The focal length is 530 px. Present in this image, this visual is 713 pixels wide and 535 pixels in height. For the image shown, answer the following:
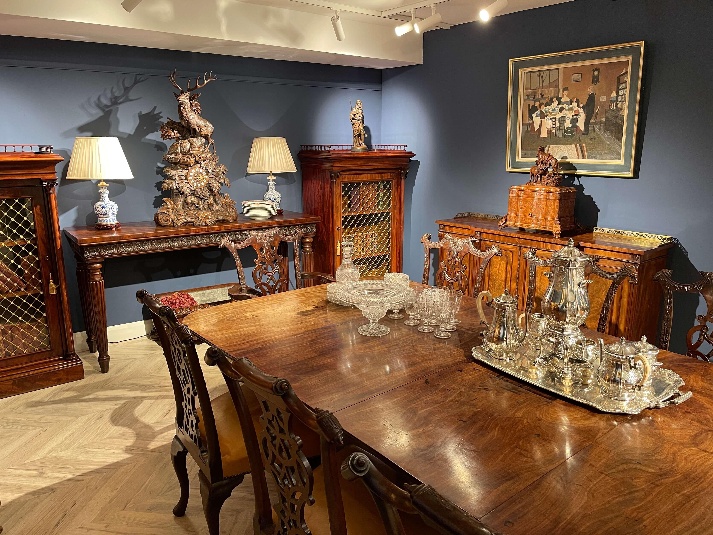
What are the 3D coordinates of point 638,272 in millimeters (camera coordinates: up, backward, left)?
(-30, -3217, -1718)

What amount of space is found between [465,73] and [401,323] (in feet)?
10.1

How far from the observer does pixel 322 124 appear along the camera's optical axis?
5.02 m

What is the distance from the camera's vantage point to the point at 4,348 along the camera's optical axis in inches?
132

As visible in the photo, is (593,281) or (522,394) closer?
(522,394)

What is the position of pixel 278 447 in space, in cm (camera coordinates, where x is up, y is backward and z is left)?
(-46, -135, 20)

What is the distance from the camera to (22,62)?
357 centimetres

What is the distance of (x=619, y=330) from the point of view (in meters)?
3.28

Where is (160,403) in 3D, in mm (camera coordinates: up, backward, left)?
(-839, -3273, 1212)

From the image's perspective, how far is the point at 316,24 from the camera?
4.17 m

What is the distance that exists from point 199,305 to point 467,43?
10.3 ft

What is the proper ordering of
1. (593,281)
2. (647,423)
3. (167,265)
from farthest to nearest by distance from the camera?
(167,265) → (593,281) → (647,423)

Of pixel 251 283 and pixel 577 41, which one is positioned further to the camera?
pixel 251 283

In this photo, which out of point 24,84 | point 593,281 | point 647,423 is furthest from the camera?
point 24,84

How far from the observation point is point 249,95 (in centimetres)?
455

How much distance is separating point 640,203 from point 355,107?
8.10 ft

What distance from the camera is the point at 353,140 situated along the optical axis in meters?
4.82

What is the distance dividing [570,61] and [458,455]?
3404mm

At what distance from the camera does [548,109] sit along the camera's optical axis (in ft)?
13.1

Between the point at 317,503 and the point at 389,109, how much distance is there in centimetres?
448

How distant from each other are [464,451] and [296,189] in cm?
389

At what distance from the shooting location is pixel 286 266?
180 inches

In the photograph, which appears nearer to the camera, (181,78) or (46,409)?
(46,409)
